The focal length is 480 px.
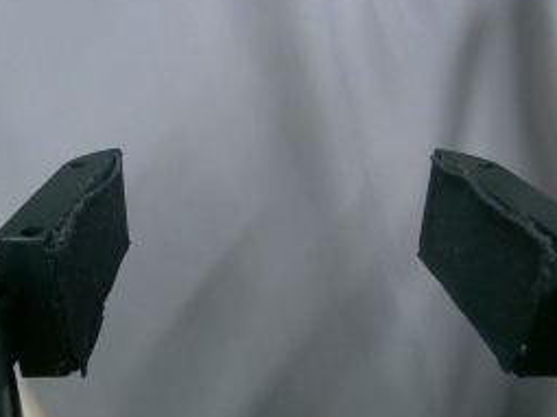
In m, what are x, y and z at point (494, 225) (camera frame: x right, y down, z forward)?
(0.038, 0.003, 0.086)

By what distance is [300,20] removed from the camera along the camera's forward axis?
17.1cm

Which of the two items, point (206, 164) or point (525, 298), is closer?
point (525, 298)

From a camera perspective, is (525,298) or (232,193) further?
(232,193)

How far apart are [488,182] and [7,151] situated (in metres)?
0.137

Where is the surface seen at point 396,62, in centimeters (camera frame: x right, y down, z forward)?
(4.1, -5.1, 16.7)

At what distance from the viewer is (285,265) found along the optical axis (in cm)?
14.1

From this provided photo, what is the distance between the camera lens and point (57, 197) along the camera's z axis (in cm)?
8.2

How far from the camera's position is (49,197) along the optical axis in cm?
8.2

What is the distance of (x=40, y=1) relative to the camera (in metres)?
0.166

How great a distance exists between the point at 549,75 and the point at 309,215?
10.0 centimetres

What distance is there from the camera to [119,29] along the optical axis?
165 millimetres

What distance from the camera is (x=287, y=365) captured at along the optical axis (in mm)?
129

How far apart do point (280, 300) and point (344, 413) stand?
0.034 meters

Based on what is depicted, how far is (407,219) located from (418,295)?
2.4 cm

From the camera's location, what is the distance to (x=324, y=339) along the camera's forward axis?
133 mm

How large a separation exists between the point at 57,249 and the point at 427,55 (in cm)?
14.3

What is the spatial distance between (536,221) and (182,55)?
4.96 inches

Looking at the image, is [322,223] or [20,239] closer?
[20,239]

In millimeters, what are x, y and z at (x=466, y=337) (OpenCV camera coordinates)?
(52, 36, 137)

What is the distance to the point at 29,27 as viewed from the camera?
16.2 centimetres
